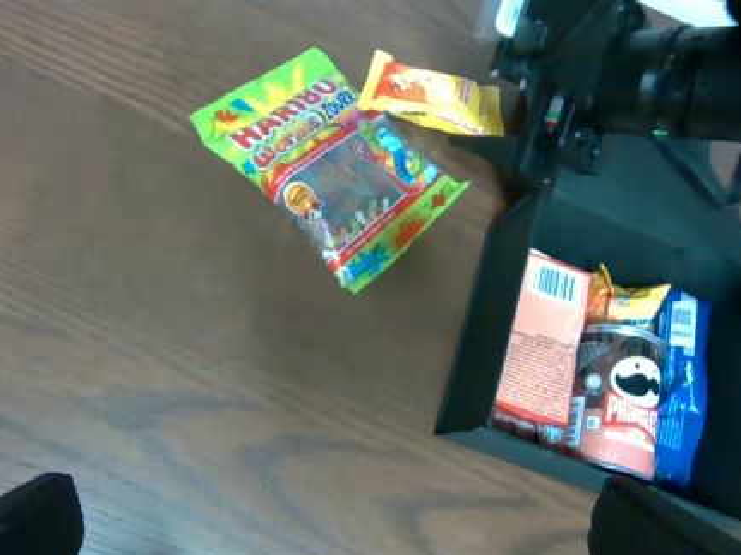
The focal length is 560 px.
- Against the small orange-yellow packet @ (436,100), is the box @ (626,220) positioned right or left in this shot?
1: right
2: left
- 1
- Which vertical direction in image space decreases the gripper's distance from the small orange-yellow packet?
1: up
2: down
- 1
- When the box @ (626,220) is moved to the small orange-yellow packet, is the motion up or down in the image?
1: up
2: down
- 1
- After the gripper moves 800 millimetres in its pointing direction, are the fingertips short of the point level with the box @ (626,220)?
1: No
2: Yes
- 1
